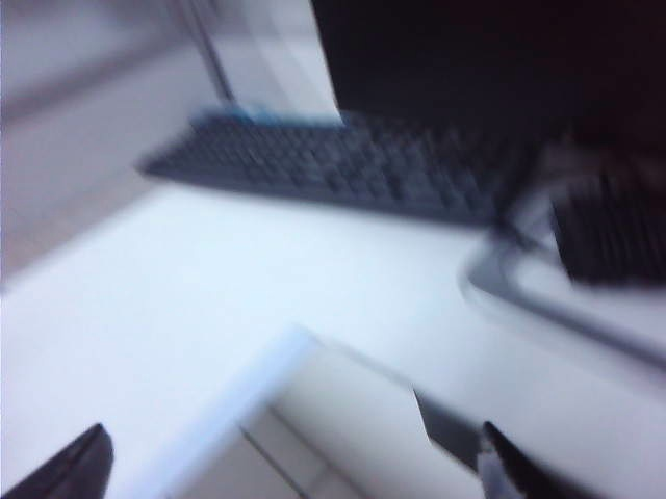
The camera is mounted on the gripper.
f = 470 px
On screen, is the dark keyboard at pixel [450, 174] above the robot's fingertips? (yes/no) yes
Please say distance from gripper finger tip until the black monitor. around 220 millimetres
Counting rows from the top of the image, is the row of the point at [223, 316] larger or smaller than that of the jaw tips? smaller
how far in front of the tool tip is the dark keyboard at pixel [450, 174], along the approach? around 296 millimetres
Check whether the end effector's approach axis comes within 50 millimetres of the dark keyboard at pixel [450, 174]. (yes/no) no
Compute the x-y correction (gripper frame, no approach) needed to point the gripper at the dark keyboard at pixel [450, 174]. right by 92 millimetres / down by 67 millimetres
